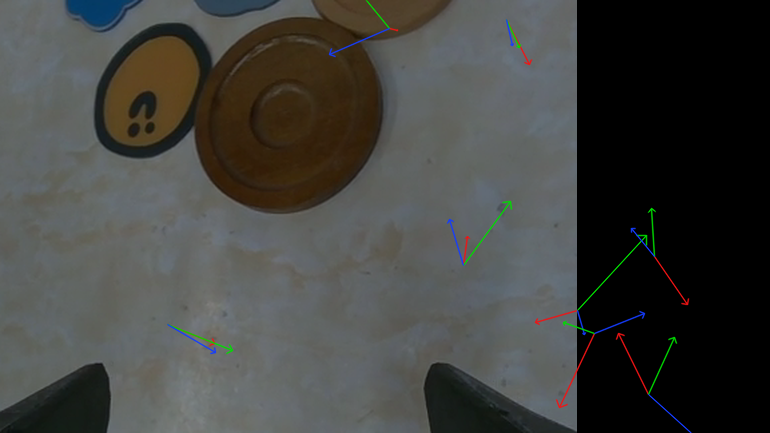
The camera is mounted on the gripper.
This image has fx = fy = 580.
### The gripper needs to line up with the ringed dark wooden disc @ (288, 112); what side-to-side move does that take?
8 mm right

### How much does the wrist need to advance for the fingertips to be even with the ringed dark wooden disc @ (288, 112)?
~207 mm

